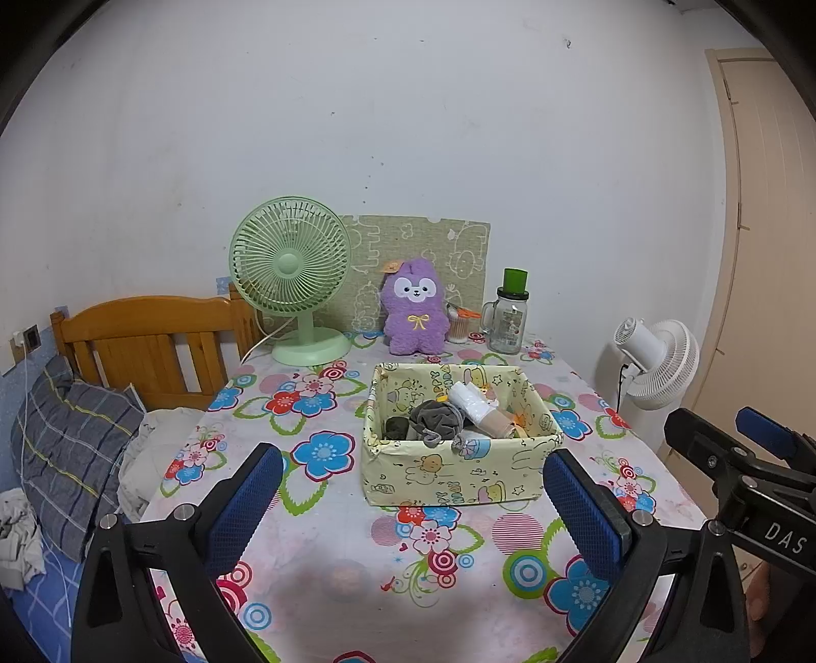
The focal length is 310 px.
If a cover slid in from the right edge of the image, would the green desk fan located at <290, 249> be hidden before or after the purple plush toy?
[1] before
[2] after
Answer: 2
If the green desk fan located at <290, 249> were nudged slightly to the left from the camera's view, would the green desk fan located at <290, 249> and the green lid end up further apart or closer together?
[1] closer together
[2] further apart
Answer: 2
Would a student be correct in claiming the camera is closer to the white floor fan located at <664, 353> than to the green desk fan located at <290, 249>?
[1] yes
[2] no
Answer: 2
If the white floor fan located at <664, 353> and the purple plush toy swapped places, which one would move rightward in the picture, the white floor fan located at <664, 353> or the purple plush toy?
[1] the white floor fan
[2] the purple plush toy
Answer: 2
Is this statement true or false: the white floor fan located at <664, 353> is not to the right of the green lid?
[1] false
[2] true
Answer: 1
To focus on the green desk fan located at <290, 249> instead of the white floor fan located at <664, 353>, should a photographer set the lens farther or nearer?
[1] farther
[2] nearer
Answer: 2
